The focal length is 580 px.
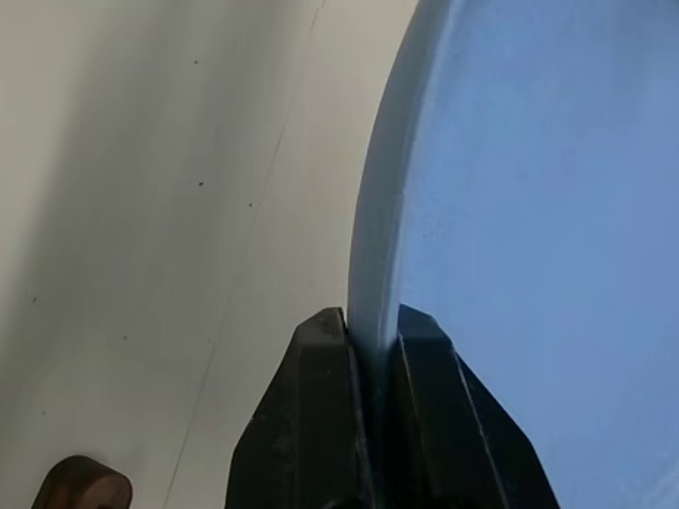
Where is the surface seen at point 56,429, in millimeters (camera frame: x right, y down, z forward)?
(-99, 61, 194)

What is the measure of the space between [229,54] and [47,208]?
0.352 feet

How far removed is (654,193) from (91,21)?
0.178 metres

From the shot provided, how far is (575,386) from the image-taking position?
5.95 inches

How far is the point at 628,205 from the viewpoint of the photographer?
149 mm

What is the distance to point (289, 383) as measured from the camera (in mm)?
71

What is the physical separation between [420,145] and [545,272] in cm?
6.9

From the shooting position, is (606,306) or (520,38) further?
(606,306)

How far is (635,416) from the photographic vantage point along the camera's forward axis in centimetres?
17.2

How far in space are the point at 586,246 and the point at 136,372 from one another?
6.61 inches

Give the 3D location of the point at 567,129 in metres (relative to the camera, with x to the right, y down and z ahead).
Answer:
(0.049, -0.027, 0.128)

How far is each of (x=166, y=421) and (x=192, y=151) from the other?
114mm

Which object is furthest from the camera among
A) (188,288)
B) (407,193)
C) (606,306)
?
(188,288)

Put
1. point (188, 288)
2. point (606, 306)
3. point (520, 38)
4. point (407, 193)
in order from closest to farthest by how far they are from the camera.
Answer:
point (407, 193), point (520, 38), point (606, 306), point (188, 288)

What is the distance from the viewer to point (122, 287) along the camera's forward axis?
0.693ft

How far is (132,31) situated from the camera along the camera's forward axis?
20.2cm

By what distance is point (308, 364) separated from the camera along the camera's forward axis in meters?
0.073

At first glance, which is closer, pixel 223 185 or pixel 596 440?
pixel 596 440

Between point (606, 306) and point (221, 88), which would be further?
point (221, 88)

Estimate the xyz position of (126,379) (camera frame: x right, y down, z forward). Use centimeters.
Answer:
(-8.3, 4.9, 21.9)

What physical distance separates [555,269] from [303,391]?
0.085m

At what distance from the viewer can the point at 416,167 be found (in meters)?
0.076

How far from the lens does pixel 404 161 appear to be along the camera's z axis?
76 mm
